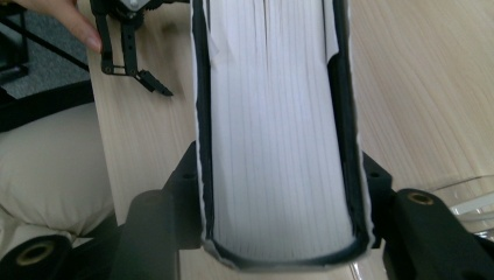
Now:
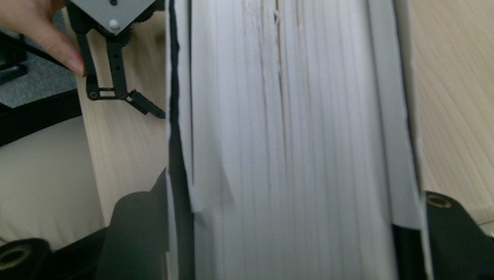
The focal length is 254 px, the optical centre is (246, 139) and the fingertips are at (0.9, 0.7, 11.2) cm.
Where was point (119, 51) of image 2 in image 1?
[132, 33]
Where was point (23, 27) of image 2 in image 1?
[51, 8]
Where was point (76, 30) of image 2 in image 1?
[96, 12]
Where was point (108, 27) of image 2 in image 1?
[129, 4]
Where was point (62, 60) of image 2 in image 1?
[83, 38]
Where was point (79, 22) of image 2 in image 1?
[100, 4]
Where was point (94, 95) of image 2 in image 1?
[109, 69]
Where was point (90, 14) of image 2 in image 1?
out of view
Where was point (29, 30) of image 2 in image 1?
[56, 11]
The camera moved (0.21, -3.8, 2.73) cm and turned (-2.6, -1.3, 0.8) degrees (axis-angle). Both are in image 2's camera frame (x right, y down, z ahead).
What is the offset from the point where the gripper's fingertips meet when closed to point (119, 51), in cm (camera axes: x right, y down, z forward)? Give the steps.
Match in image 1: (132, 33)
Lens distortion: small
Corrected for the turn = (132, 33) rotated by (2.6, 1.3, -0.8) degrees = (135, 22)
Parallax in y = 22 − 51 = -29 px
Pixels from centre = 22 − 139 = -117 px
Depth = (focal length × move down − pixels from centre × move ahead) ÷ parallax = (254 × (-3.8) − (-117) × 2.73) ÷ (-29) = (-965.2 − (-319.41)) ÷ (-29) = -645.79 ÷ (-29) = 22.3 cm
Right of the camera ≈ -11.3 cm
Down from the camera ≈ -7.8 cm
From the fingertips = (right, down, depth) − fingertips = (-11.3, -7.8, 22.3) − (0.9, 0.7, 11.2) = (-12.2, -8.5, 11.1) cm
If I closed now, would that point be between the fingertips? no
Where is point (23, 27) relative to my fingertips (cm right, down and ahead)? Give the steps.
Match in image 1: (51, 8)
Lens distortion: small
Corrected for the turn = (51, 8) rotated by (2.6, 1.3, -0.8) degrees = (54, -2)
Parallax in x = 54 − 23 = 31 px
Pixels from centre = 54 − 246 = -192 px
Depth = (focal length × move right − pixels from centre × move ahead) ÷ parallax = (254 × 0.21 − (-192) × 2.73) ÷ 31 = (53.34 − (-524.16)) ÷ 31 = 577.5 ÷ 31 = 18.6 cm
Right of the camera = (x − centre x) × depth ÷ focal length = (23 − 246) × 18.6 ÷ 254 = -16.3 cm
Down from the camera = (y − centre y) × depth ÷ focal length = (27 − 139) × 18.6 ÷ 254 = -8.2 cm
From the fingertips = (right, down, depth) − fingertips = (-16.3, -8.2, 18.6) − (0.9, 0.7, 11.2) = (-17.2, -8.9, 7.4) cm
If I closed now, would that point be between the fingertips? no
